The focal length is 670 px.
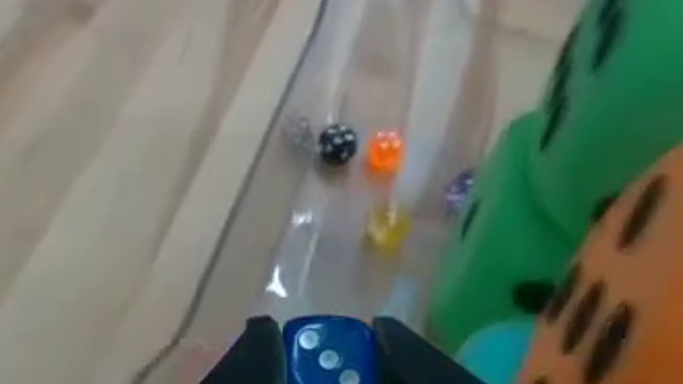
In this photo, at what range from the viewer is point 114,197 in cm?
28.4

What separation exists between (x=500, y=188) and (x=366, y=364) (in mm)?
135

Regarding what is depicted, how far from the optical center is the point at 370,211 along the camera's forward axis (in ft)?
1.016

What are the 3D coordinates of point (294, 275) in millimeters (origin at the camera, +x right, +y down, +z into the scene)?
(-20, 35, 277)

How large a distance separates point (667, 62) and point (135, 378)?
18.9 cm

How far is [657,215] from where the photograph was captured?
12.6 cm

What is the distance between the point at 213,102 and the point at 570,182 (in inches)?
7.88

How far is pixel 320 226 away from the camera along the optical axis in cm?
29.8

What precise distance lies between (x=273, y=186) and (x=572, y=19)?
0.252m

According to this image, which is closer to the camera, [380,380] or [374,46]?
[380,380]

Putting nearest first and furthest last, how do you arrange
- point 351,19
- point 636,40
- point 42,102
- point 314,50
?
point 636,40 < point 42,102 < point 314,50 < point 351,19

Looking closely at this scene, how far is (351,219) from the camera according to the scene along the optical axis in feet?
0.996

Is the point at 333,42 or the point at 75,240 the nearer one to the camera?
the point at 75,240

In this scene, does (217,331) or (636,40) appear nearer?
(636,40)

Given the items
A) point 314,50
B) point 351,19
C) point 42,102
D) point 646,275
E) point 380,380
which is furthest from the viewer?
point 351,19

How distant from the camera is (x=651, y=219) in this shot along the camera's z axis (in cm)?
12.7

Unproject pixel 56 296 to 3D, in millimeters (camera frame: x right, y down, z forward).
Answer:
(-110, 40, 248)

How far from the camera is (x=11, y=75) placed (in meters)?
0.320

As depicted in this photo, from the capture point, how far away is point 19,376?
0.734ft

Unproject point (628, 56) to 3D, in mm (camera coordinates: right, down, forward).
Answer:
(65, -31, 165)

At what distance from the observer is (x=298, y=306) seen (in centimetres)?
26.8

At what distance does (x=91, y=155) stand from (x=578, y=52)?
20.5 centimetres

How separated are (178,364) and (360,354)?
0.162 meters
